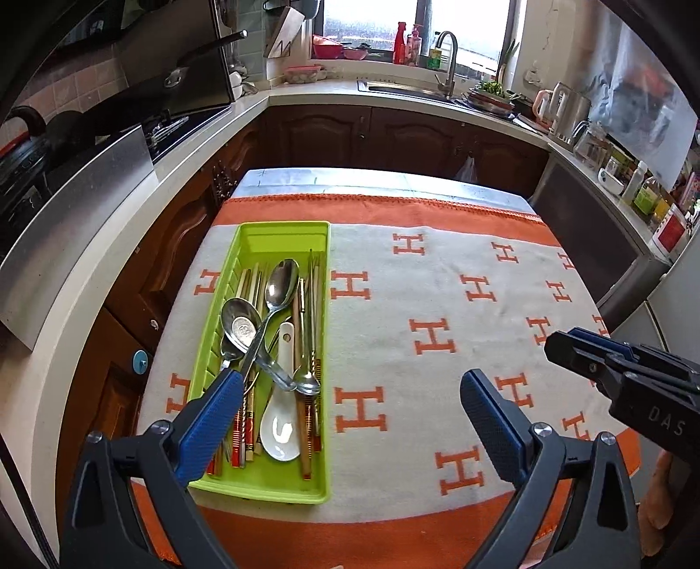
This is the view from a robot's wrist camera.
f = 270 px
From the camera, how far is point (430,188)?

~50.3 cm

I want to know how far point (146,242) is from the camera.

~31.0 cm

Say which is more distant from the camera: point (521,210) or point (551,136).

point (551,136)

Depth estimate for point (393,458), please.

~20.7 cm

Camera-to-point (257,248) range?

~34.5 cm

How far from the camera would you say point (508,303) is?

~32.7 cm

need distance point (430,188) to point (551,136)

~92.8 cm

